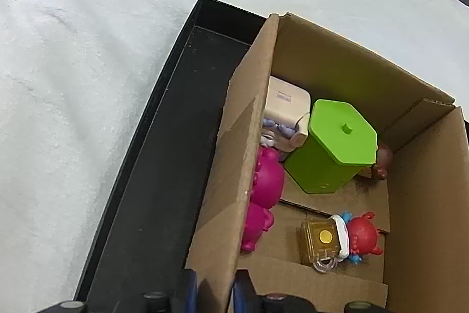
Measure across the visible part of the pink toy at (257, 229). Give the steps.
Real size ≈ 2.5 cm
Opposite edges: (254, 249), (262, 207)
Apparent size = √((262 - 254)² + (249 - 207)²) = 43 px
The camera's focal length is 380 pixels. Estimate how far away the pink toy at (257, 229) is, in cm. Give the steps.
Depth = focal length × real size / apparent size = 380 × 2.5 / 43 = 22.1 cm
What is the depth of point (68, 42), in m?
0.266
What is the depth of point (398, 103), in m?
0.238
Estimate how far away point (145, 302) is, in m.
0.095
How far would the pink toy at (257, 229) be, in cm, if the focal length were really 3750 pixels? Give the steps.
Depth = focal length × real size / apparent size = 3750 × 2.5 / 43 = 218.0 cm
